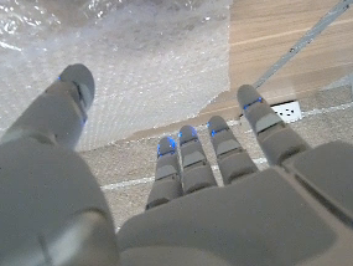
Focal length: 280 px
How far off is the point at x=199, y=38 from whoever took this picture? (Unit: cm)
22.5 cm

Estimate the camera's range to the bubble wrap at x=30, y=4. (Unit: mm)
141 mm

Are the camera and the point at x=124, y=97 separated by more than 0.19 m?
yep

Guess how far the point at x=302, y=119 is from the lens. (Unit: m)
0.791 m

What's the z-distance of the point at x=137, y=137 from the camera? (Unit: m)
0.730 m

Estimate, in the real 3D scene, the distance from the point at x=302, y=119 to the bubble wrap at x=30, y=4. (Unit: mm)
783 mm

